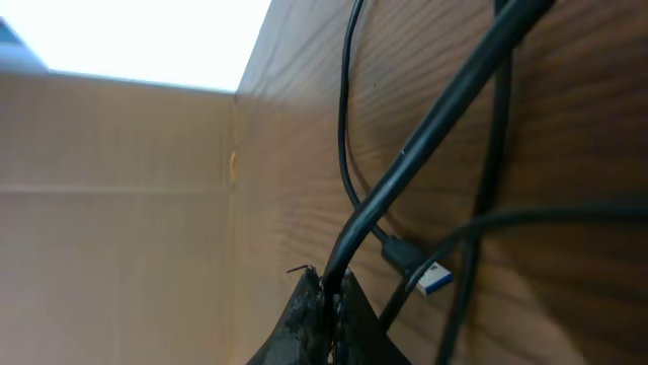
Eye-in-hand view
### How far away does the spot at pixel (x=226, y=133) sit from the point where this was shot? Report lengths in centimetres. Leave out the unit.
69.6

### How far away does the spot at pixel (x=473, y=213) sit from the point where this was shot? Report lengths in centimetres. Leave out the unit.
11.3

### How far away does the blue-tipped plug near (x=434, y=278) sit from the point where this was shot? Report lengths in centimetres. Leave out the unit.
12.2

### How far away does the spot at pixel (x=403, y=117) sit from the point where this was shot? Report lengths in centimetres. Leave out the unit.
15.2

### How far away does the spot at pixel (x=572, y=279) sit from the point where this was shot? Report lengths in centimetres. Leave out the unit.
8.3

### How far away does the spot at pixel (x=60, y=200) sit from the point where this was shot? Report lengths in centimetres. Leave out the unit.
58.8

